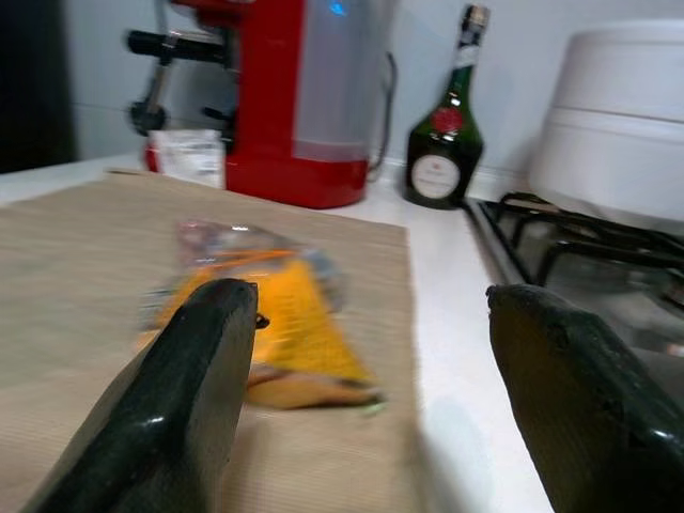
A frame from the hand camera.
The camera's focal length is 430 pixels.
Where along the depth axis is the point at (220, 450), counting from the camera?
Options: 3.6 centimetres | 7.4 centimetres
7.4 centimetres
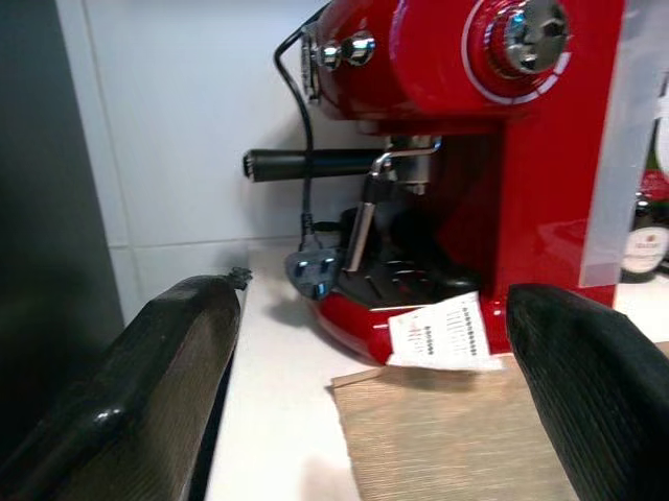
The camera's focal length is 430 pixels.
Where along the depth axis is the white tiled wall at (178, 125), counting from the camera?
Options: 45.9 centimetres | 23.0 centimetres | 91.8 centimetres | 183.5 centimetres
45.9 centimetres
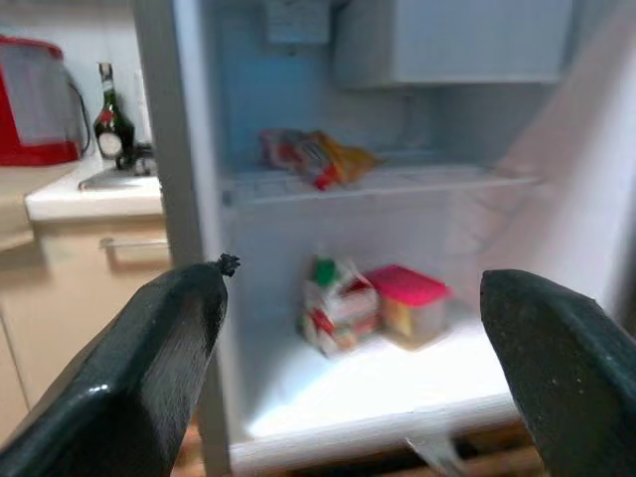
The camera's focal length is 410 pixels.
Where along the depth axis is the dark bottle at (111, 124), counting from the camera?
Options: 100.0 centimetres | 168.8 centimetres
100.0 centimetres
